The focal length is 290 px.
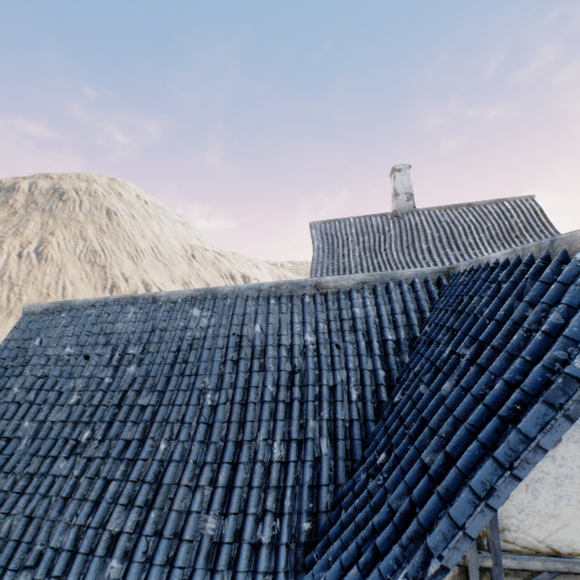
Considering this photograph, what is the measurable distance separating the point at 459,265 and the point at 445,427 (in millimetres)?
2663

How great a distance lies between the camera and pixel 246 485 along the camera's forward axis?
3.13m

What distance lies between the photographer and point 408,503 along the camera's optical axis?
6.31 ft

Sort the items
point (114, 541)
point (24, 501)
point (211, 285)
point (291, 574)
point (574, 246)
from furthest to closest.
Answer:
point (211, 285) → point (24, 501) → point (114, 541) → point (291, 574) → point (574, 246)

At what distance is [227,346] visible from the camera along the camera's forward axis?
13.9 feet

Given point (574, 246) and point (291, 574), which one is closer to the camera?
point (574, 246)

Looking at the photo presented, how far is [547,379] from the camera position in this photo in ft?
5.26

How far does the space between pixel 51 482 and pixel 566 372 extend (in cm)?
507

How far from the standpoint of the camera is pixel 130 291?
53.7 metres

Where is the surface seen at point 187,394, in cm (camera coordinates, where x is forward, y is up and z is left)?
(397, -143, 141)

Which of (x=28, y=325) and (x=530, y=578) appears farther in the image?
(x=28, y=325)

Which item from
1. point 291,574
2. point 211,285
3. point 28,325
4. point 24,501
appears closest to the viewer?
point 291,574

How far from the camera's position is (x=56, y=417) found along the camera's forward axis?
160 inches

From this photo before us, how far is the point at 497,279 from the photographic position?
2826 mm

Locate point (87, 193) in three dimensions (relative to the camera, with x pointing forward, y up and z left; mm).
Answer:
(75188, 25023, 52514)

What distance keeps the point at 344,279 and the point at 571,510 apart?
3.28 m

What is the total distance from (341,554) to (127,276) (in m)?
63.2

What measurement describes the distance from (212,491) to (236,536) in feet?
1.62

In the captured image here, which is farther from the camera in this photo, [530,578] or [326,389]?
[326,389]

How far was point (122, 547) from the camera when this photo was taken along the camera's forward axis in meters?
2.88

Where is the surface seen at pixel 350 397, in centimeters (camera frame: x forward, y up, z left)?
(352, -130, -73)

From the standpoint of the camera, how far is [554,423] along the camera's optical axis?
1424 millimetres

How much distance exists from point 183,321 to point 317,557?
11.4 ft
